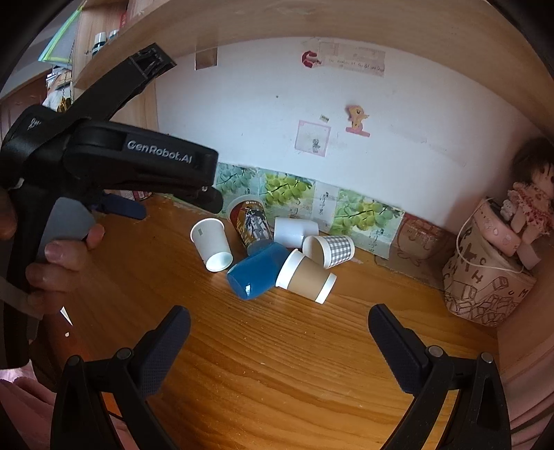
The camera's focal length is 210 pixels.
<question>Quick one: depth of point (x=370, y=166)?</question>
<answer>39.8cm</answer>
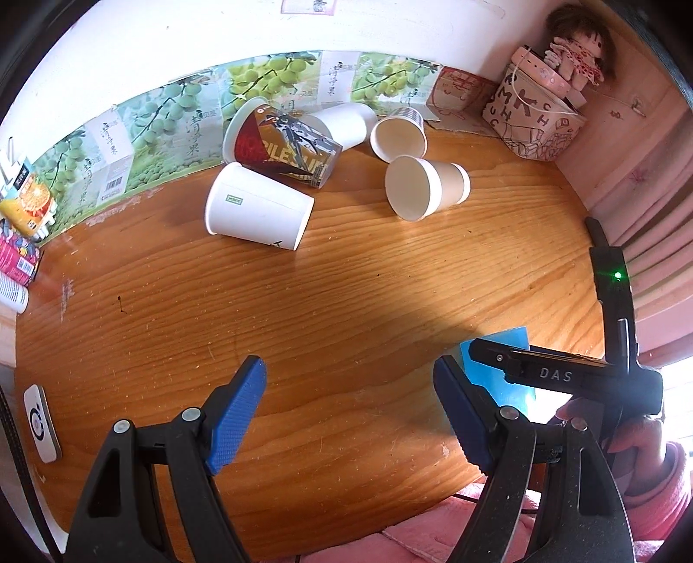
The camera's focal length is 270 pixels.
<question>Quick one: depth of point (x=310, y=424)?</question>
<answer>20.2cm</answer>
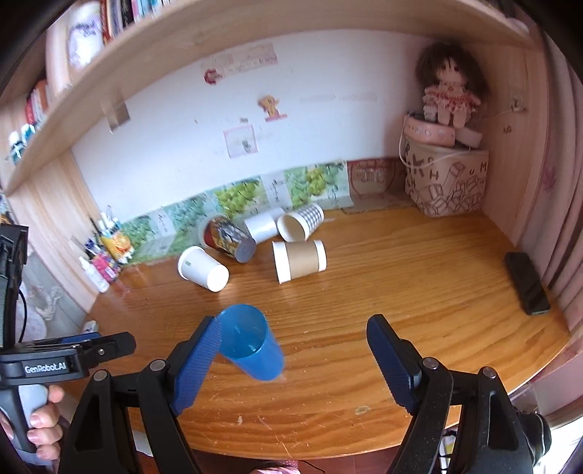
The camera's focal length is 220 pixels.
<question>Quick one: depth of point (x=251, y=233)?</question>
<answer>46.2cm</answer>
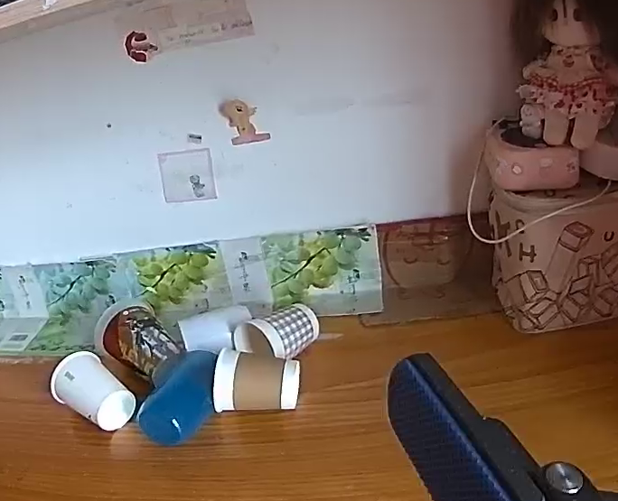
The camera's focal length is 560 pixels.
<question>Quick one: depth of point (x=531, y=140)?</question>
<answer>61.2cm</answer>
